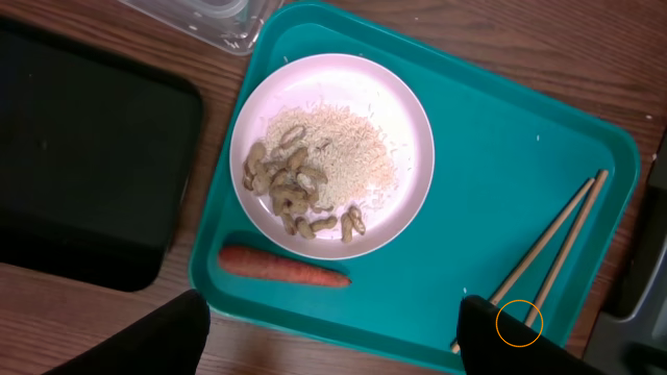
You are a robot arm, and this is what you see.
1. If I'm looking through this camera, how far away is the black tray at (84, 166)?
0.299 metres, roughly.
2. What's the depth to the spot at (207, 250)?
That's 0.321 metres.
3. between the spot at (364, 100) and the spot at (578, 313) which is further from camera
The more distant is the spot at (578, 313).
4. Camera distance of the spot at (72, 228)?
The spot at (72, 228) sits about 0.306 metres away.
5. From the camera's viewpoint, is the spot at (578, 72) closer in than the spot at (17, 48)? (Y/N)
N
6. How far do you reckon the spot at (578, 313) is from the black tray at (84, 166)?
I get 0.521 metres.
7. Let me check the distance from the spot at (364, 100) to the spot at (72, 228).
0.293 metres or so.
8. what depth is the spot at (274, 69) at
Depth: 0.306 metres.
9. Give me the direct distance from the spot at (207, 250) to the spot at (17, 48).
They're about 0.230 metres apart.
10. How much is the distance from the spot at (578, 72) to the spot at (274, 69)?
About 0.309 metres.
